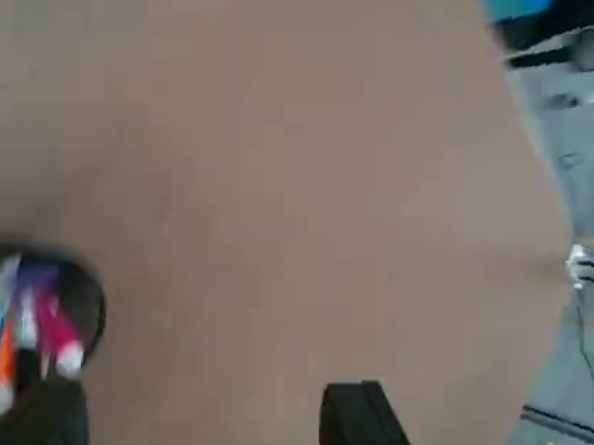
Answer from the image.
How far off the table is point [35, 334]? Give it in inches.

It's 4.3 inches up.

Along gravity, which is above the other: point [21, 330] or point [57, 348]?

Point [57, 348] is higher.

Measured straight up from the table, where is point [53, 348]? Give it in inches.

It's 5.0 inches up.

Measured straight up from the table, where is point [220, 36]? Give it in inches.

Its height is 0.0 inches.

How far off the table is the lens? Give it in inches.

It's 17.5 inches up.

